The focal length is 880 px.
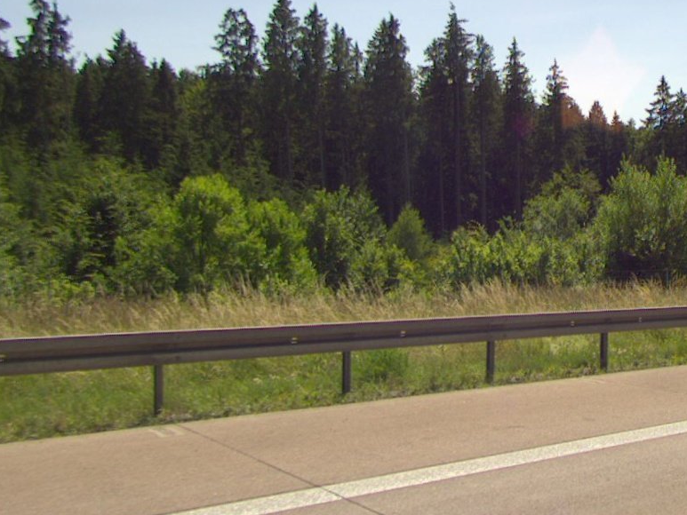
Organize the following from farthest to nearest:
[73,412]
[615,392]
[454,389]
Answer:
[454,389], [615,392], [73,412]

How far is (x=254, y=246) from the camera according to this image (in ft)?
102

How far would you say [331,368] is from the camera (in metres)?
10.2

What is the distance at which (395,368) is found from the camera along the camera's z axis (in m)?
10.7

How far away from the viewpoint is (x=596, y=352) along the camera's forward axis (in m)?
12.0

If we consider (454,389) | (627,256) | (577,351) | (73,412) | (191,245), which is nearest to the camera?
(73,412)

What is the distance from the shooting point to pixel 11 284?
29.0m

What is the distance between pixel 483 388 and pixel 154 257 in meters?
22.6

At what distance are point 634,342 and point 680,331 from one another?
249 centimetres

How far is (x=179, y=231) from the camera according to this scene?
101 ft

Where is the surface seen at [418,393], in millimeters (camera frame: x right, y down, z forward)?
(827, 1427, 9603)

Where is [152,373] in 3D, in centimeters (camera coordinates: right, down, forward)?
(-190, 114, 958)

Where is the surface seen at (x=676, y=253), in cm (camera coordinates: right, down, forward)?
(1350, -14, 3410)

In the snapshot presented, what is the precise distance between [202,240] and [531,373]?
71.7 ft

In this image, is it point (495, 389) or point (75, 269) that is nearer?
point (495, 389)

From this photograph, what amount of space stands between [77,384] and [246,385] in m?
1.71

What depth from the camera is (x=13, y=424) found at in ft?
27.8

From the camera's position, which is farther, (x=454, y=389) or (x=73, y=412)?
(x=454, y=389)

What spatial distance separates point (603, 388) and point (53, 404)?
5644 millimetres

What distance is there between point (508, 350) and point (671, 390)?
385 centimetres

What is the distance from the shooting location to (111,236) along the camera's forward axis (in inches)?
1311

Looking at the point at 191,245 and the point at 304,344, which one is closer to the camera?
the point at 304,344

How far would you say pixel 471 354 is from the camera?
1261 centimetres
